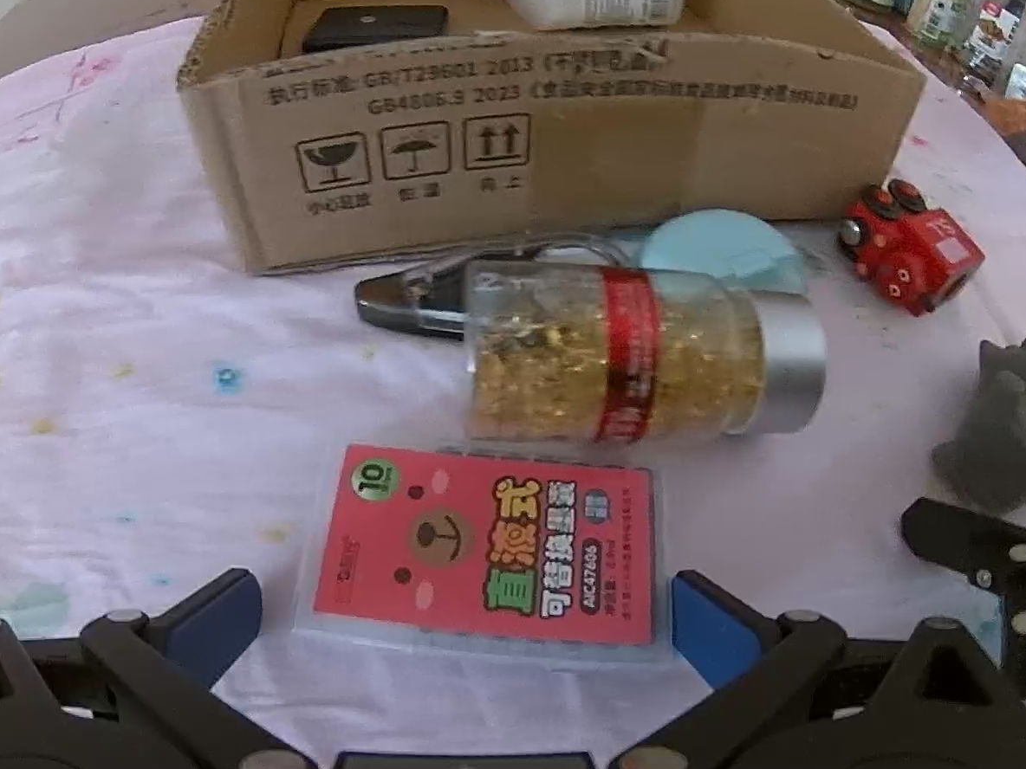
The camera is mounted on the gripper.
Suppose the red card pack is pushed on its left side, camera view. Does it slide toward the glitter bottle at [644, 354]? yes
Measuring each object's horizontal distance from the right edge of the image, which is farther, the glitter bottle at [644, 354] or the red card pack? the red card pack
